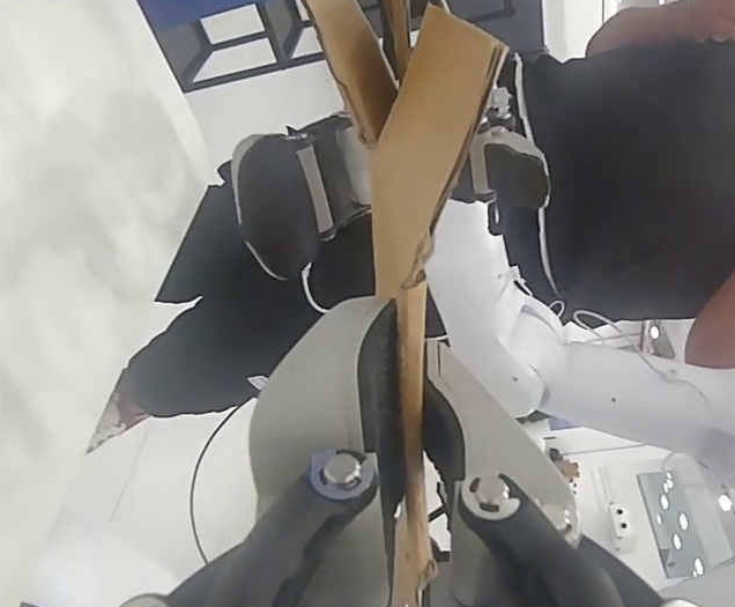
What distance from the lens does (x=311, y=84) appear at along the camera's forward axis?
3531 mm

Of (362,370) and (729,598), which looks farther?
(729,598)

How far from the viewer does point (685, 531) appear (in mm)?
4626

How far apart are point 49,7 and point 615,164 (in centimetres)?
58.8

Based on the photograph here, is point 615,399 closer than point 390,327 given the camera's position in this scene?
No

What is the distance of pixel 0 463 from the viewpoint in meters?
0.28

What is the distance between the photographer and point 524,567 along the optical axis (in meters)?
0.08

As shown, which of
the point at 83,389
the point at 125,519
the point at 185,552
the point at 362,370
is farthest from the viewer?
the point at 185,552

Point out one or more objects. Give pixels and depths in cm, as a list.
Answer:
- carton [420, 126]: 12.1 cm

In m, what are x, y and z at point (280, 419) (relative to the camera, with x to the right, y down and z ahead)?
(-0.017, 0.022, 0.107)

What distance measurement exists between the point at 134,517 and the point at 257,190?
4.590 ft

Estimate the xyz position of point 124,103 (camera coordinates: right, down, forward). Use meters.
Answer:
(-0.185, -0.152, 0.447)

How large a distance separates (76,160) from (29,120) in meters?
0.04

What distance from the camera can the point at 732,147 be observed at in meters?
0.62

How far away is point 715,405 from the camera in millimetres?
489

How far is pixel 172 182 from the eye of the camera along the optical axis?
494mm

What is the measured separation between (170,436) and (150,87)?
1.30m

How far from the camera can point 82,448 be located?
13.11 inches
